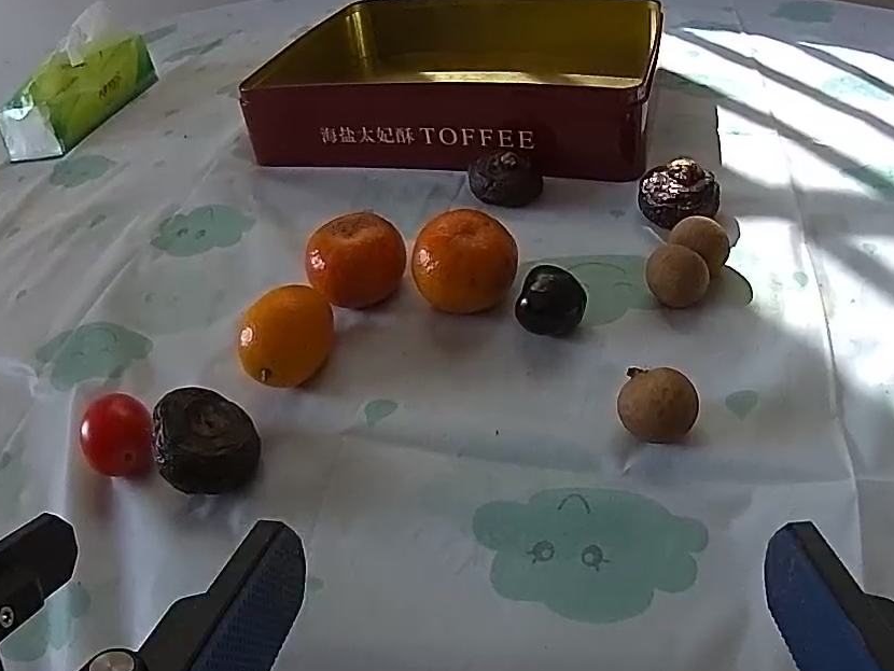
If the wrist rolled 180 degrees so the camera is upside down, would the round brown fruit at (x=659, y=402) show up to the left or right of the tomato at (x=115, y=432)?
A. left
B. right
A. left
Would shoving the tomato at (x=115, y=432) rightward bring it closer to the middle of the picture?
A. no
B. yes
B. yes
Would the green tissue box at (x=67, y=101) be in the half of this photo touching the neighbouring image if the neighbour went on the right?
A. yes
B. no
B. no
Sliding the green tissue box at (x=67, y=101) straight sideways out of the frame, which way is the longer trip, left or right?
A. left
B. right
B. right
